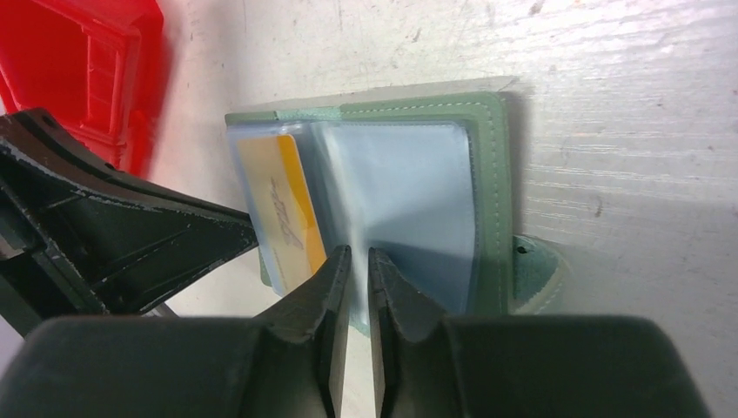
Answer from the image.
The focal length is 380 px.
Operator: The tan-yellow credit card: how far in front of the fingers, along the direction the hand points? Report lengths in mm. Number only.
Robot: 21
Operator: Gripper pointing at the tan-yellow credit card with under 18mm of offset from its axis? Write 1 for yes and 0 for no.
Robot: 0
